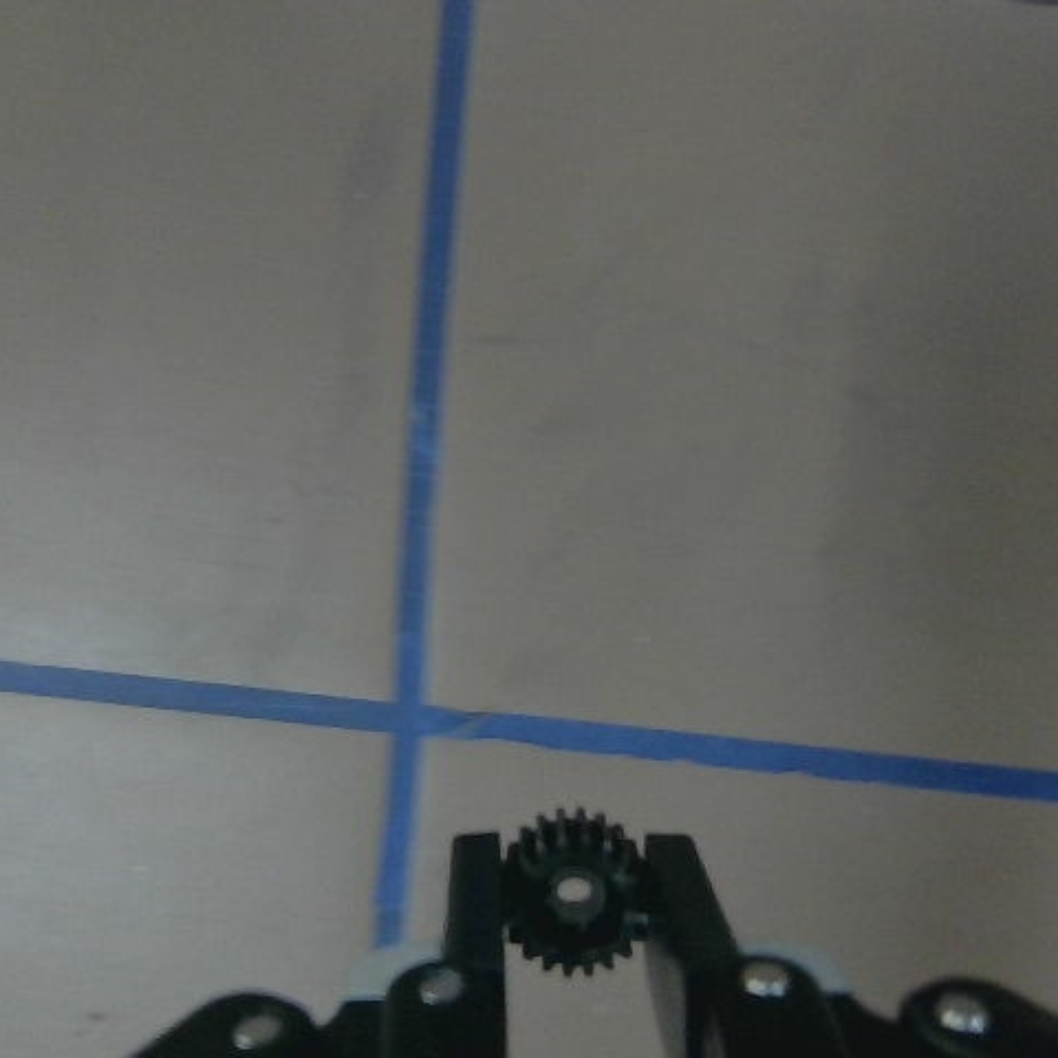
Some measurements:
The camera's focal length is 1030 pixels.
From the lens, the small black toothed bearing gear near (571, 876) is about 14.4 centimeters away.
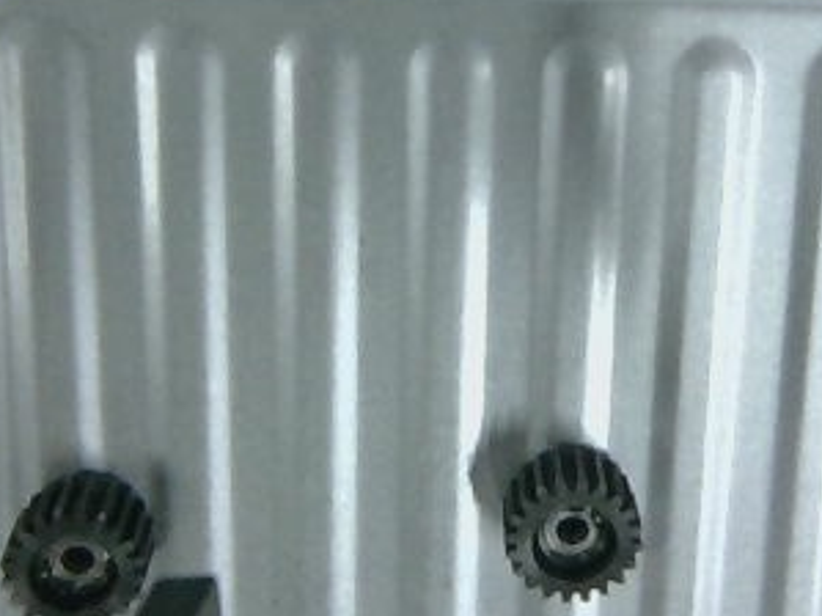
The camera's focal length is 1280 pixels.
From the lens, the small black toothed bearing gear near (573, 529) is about 19.9 centimeters away.
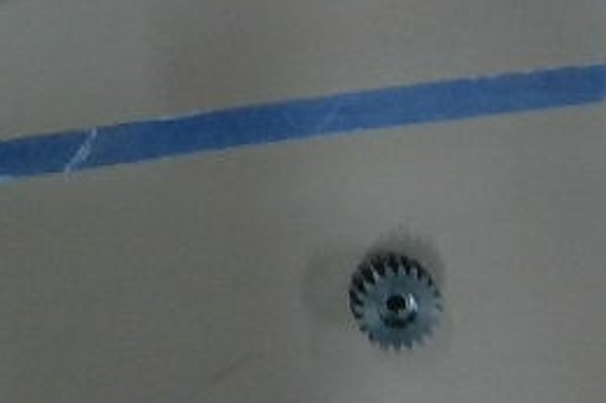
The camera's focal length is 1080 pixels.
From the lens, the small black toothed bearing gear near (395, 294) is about 27.2 centimeters away.
